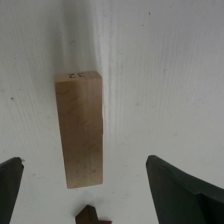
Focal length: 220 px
depth at the light tan wooden bar at (78, 132) - 124 millimeters
the light tan wooden bar at (78, 132) width, estimated - 25 millimeters
